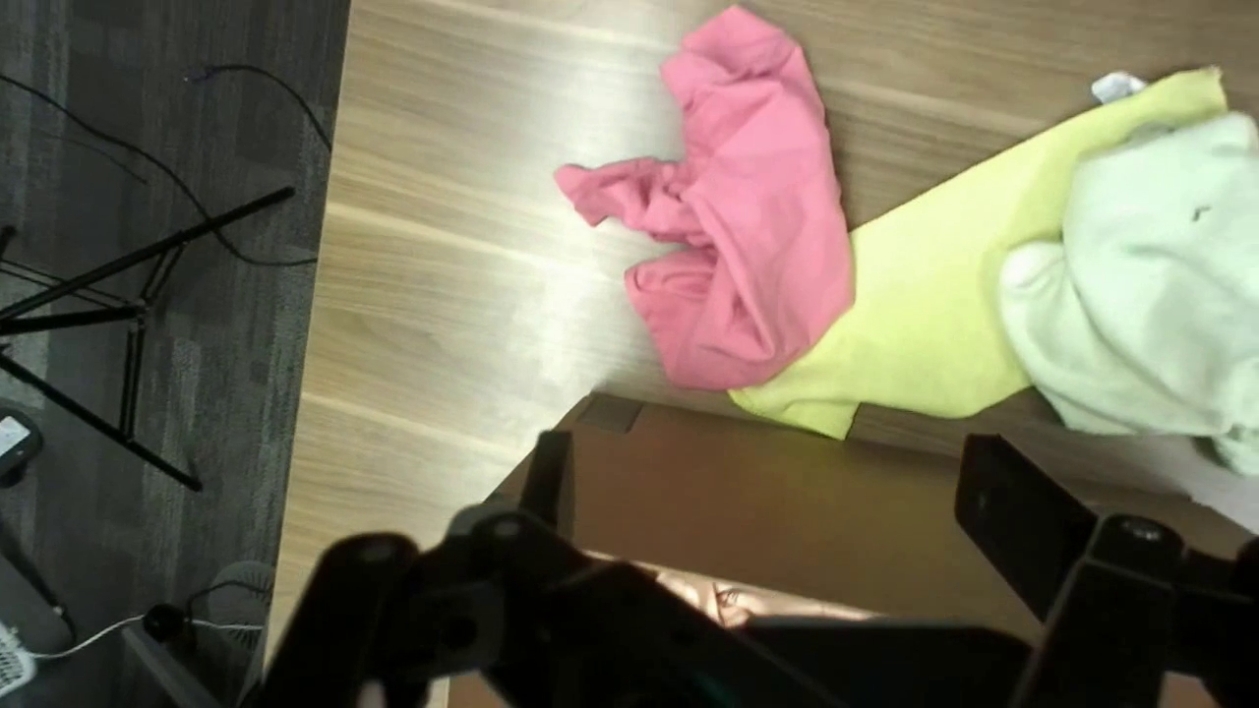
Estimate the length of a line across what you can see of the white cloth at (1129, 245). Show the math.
Actual span ≈ 19.6 cm
Edges: (1129, 142), (1129, 433)
Apparent span = 433 - 142 = 291 px
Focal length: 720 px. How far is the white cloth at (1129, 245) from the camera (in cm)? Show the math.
Distance = focal length * actual span / apparent span = 720 * 19.6 / 291 = 48.5 cm
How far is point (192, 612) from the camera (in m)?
1.613
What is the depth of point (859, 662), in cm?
8.9
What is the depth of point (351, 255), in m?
0.599
